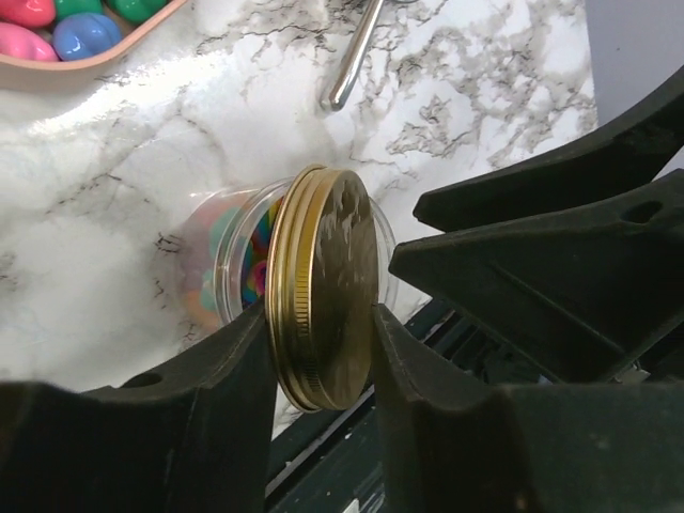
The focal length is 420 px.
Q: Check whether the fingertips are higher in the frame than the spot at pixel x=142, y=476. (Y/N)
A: Y
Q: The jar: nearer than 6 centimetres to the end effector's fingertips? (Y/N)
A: Y
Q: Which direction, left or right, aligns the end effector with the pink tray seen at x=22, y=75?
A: left
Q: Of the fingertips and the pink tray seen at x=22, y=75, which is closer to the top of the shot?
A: the pink tray seen at x=22, y=75
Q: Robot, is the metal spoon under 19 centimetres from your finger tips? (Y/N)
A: Y
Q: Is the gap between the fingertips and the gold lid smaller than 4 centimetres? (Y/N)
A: Y
